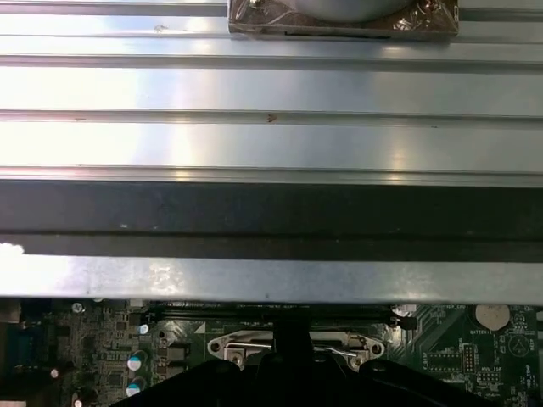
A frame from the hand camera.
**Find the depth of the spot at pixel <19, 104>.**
Estimated at 23.2 centimeters.

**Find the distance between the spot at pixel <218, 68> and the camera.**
Approximately 23.7 centimeters.

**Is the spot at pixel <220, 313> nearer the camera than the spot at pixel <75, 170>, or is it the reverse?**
Should be the spot at pixel <220, 313>.

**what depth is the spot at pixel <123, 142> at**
23.1 centimeters, roughly.

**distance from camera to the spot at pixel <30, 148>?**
Close to 22.9 centimeters.

